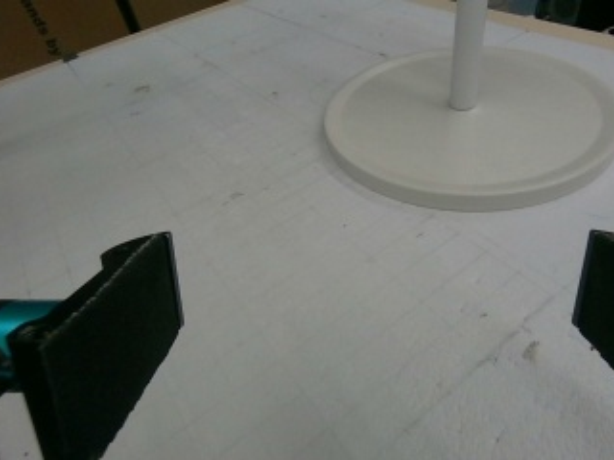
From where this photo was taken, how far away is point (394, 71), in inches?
14.1 in.
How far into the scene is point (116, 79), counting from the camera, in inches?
18.9 in.
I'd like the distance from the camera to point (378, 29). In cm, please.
46.0 cm.
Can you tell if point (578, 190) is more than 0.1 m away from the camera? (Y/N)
Y.
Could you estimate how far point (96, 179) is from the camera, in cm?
33.3 cm.
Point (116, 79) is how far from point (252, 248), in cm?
34.6 cm.
